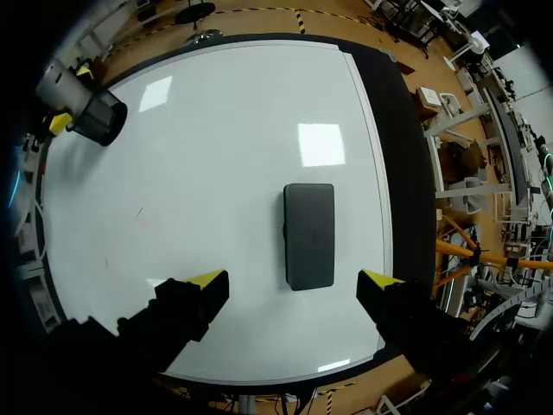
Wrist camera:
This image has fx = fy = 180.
Jaw opening for the dark rectangular block eraser, in mm? Format: JSON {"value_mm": 50}
What does the dark rectangular block eraser measure lengthwise, in mm? Format: JSON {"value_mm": 107}
Work out how far the dark rectangular block eraser is from the camera's viewpoint. Use mm. Format: JSON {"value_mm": 177}
